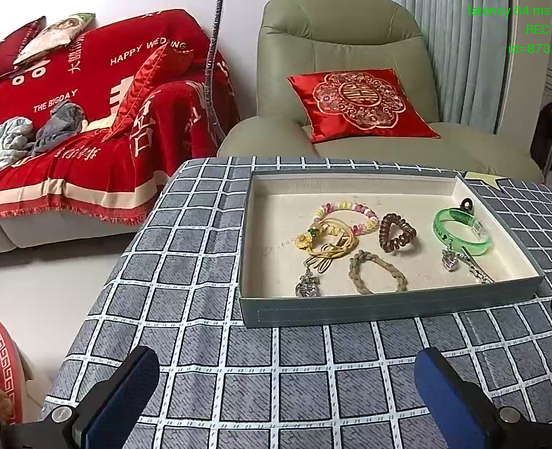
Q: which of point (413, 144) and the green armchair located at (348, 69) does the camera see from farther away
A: the green armchair located at (348, 69)
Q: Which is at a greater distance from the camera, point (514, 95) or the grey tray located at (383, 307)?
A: point (514, 95)
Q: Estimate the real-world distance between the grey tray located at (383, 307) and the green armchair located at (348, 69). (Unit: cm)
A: 113.5 centimeters
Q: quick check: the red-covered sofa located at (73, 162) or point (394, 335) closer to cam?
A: point (394, 335)
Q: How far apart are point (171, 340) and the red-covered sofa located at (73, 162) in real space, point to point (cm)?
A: 96.3 centimeters
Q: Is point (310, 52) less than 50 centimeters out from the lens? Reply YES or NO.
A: NO
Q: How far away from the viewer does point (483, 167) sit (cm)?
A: 71.8 centimeters
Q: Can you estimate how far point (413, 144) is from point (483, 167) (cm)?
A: 21.7 centimeters
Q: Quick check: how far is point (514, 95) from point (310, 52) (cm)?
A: 88.3 centimeters
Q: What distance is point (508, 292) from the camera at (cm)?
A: 21.9 centimeters
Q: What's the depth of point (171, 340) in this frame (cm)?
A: 22.3 centimeters
